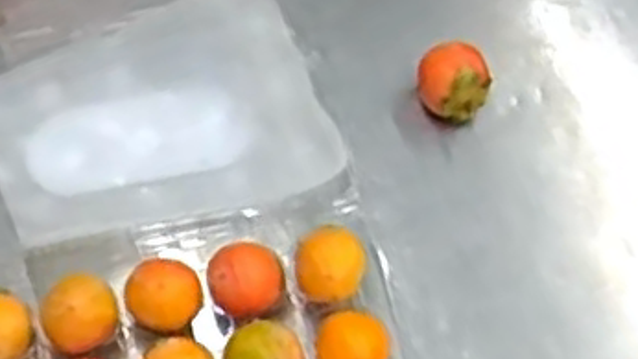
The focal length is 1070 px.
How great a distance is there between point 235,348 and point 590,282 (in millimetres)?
202

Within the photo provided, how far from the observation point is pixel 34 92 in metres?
0.63

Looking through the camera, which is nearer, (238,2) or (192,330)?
(192,330)

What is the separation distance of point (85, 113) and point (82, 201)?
2.43 inches

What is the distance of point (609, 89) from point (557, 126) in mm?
37

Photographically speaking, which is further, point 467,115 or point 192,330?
point 467,115

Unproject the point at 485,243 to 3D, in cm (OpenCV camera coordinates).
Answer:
(9.2, 3.6, 60.6)

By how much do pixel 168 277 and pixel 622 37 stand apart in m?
0.31

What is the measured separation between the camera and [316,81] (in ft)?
2.05

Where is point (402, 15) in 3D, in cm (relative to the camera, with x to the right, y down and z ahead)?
(5.1, -10.1, 67.4)

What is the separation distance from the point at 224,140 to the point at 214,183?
29 millimetres

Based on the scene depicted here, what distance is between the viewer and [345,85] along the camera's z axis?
64.0 cm

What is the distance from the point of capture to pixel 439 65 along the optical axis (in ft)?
2.01

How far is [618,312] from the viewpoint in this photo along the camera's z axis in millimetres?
587

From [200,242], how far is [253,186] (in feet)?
0.15

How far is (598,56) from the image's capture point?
65.0 cm

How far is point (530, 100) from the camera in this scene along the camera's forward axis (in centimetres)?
64.1

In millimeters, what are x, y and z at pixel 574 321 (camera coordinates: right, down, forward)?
(136, 76, 586)

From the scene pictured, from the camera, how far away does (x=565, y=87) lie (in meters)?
0.64

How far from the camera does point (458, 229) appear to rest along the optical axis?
0.61 meters

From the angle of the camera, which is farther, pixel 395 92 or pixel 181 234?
pixel 395 92
